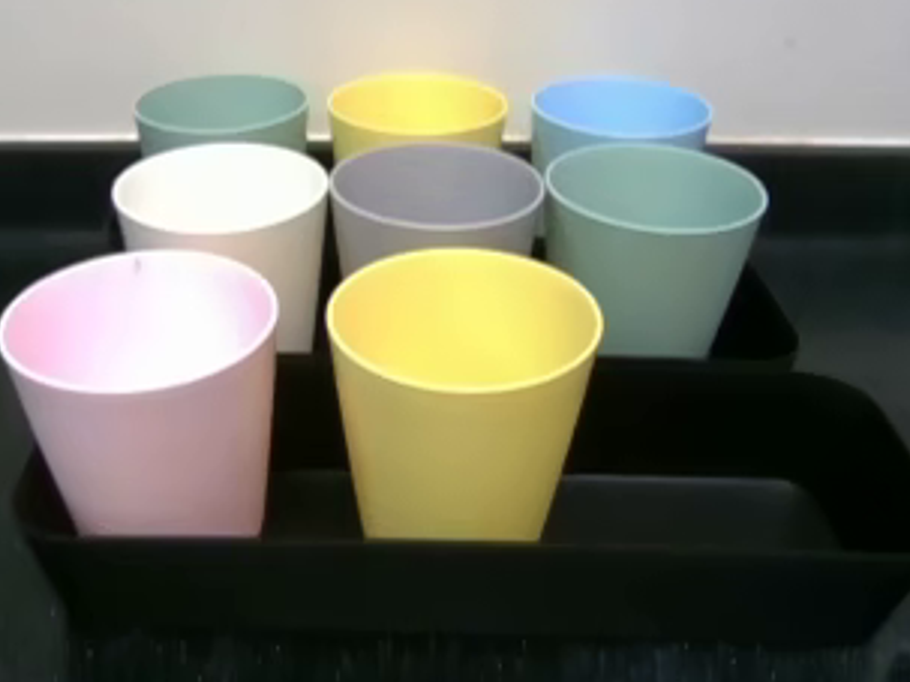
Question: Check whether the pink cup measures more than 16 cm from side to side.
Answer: no

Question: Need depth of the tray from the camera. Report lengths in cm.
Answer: approx. 26.9 cm

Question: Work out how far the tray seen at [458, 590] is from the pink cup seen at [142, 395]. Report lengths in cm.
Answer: approx. 10.1 cm

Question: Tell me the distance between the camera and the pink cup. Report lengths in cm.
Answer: approx. 24.7 cm

